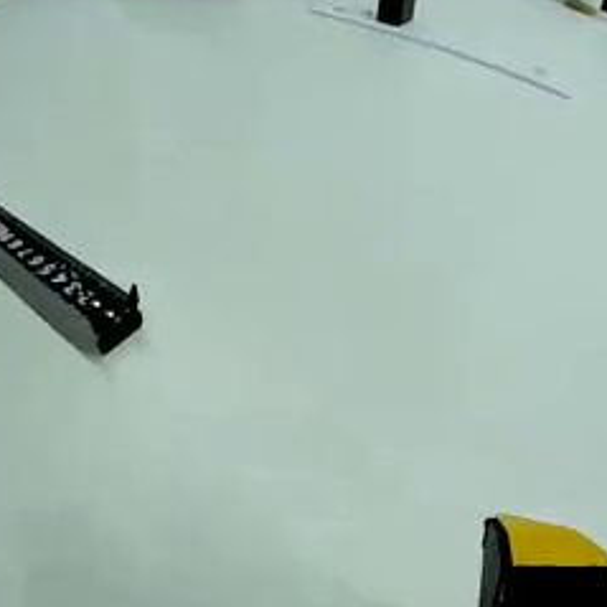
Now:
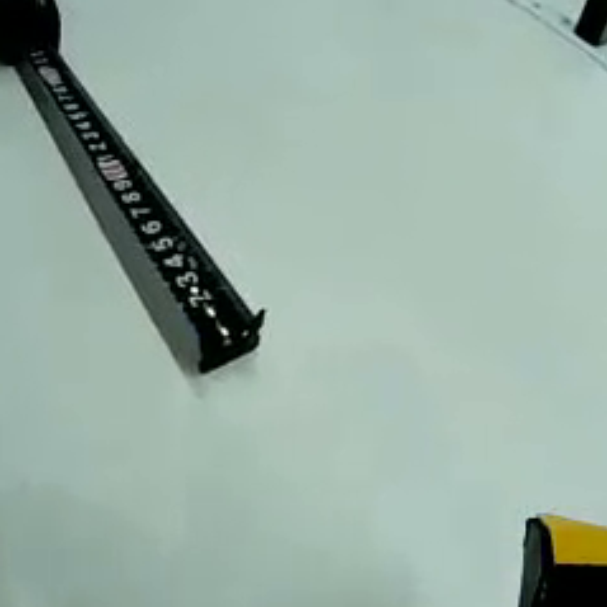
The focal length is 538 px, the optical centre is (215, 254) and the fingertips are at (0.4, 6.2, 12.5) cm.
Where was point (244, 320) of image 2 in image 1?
[123, 300]
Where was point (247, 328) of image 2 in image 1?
[127, 305]
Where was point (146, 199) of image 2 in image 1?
[27, 242]
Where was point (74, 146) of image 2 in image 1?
out of view
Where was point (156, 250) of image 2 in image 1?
[43, 274]
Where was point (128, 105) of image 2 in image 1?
out of view
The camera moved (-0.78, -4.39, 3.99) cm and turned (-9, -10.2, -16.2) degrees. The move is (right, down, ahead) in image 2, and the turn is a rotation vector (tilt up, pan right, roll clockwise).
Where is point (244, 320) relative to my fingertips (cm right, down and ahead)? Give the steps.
Same point in image 1: (123, 300)
Lens distortion: small
With the camera's turn undone = (123, 300) rotated by (9, 10.2, 16.2) degrees = (221, 202)
Disparity in y = 202 - 320 = -118 px
Pixels from centre = 202 - 254 = -52 px
Depth = (focal length * move down - pixels from centre * move ahead) / disparity = (538 * (-4.39) - (-52) * 3.99) / (-118) = (-2361.82 - (-207.48)) / (-118) = -2154.34 / (-118) = 18.3 cm
Right of the camera = (x - centre x) * depth / focal length = (244 - 215) * 18.3 / 538 = 1.0 cm
Down from the camera = (y - centre y) * depth / focal length = (320 - 254) * 18.3 / 538 = 2.2 cm
From the fingertips = (right, down, depth) - fingertips = (1.0, 2.2, 18.3) - (0.4, 6.2, 12.5) = (0.6, -4.0, 5.8) cm
Would closing now pinch that exact spot? no
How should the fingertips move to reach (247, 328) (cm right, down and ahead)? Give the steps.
Same point in image 1: (127, 305)
Lens distortion: small
With the camera's turn undone = (127, 305) rotated by (9, 10.2, 16.2) degrees = (224, 208)
Disparity in y = 208 - 328 = -120 px
Pixels from centre = 208 - 254 = -46 px
Depth = (focal length * move down - pixels from centre * move ahead) / disparity = (538 * (-4.39) - (-46) * 3.99) / (-120) = (-2361.82 - (-183.54)) / (-120) = -2178.28 / (-120) = 18.2 cm
Right of the camera = (x - centre x) * depth / focal length = (247 - 215) * 18.2 / 538 = 1.1 cm
Down from the camera = (y - centre y) * depth / focal length = (328 - 254) * 18.2 / 538 = 2.5 cm
From the fingertips = (right, down, depth) - fingertips = (1.1, 2.5, 18.2) - (0.4, 6.2, 12.5) = (0.7, -3.7, 5.7) cm
Would closing now pinch that exact spot? no
